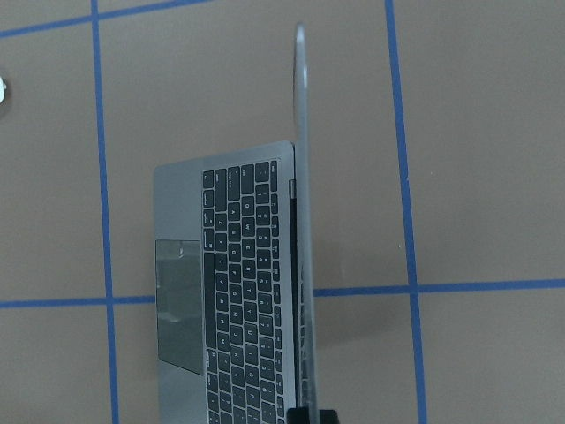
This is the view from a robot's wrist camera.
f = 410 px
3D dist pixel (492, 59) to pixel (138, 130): 445 mm
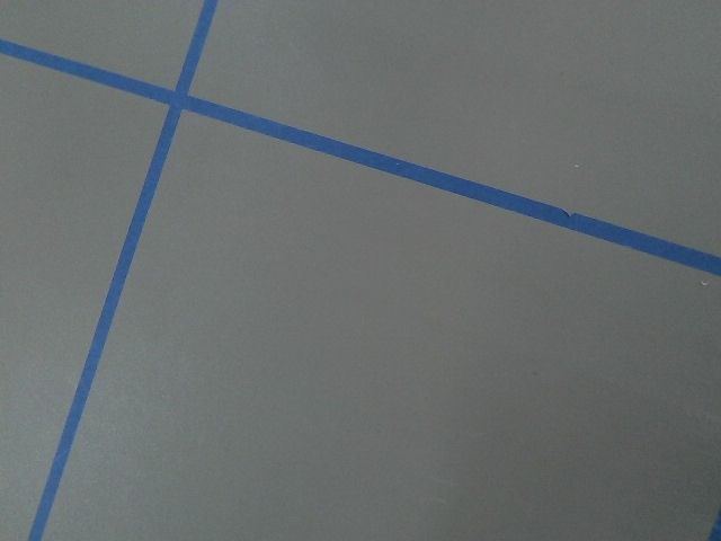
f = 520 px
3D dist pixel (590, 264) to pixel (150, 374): 295 mm
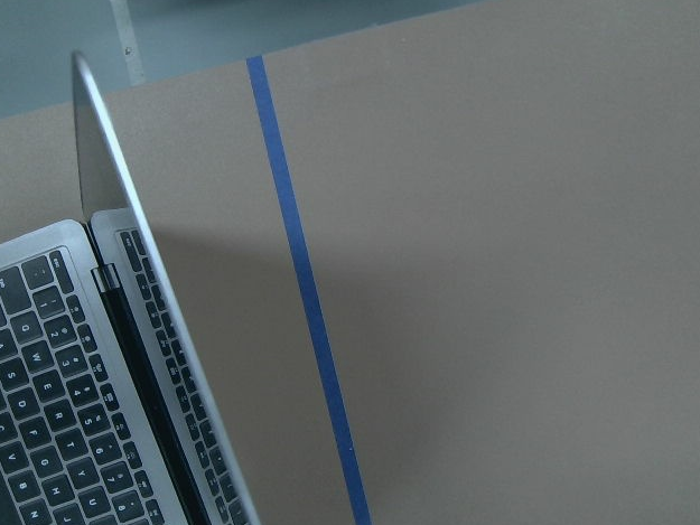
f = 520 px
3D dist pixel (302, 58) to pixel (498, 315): 196 mm
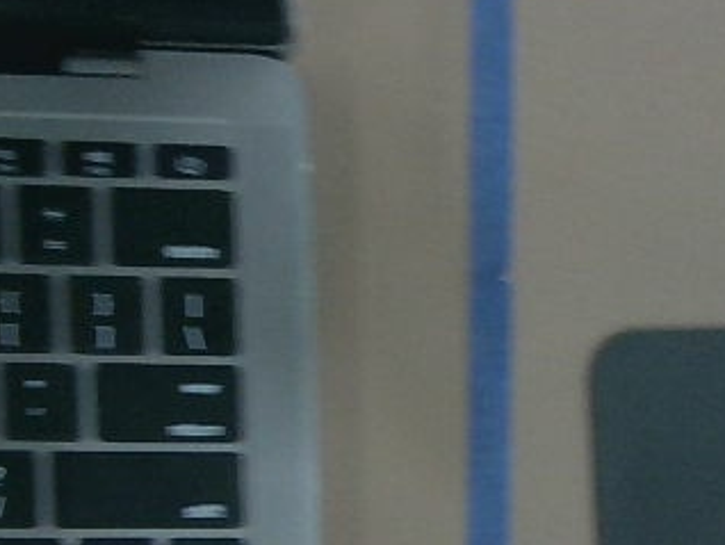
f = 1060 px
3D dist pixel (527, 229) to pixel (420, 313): 30 mm
